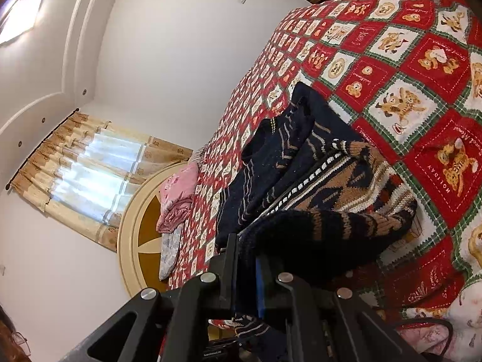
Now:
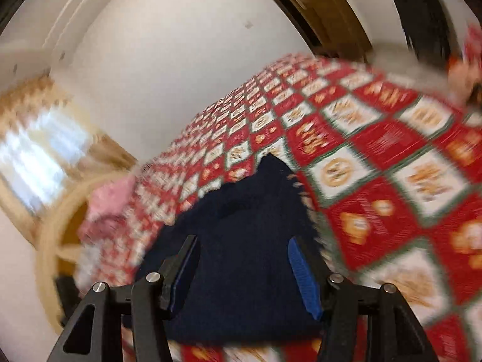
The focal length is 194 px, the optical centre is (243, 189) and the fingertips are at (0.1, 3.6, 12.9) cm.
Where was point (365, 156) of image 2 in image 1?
[351, 50]
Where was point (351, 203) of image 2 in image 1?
[348, 78]
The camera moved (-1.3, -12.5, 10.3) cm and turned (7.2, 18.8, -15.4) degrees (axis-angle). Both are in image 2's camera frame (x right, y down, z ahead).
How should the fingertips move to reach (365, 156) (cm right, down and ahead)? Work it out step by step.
In image 1: (351, 50)
Lens distortion: too large to triangulate
Estimated depth ≈ 23.8 cm
Right of the camera ≈ 17.7 cm
Down from the camera ≈ -4.8 cm
Offset = (right, down, depth) - fingertips = (17.7, -4.8, 23.8) - (0.1, 3.6, 12.9) = (17.6, -8.4, 10.9) cm
If I closed now, would that point be between the fingertips? no
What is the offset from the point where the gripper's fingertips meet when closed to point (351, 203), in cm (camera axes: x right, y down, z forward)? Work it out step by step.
In image 1: (348, 78)
Lens distortion: too large to triangulate
Estimated depth ≈ 21.6 cm
Right of the camera ≈ 13.6 cm
Down from the camera ≈ 1.7 cm
Offset = (right, down, depth) - fingertips = (13.6, 1.7, 21.6) - (0.1, 3.6, 12.9) = (13.5, -1.9, 8.7) cm
If I closed now, would that point be between the fingertips? no
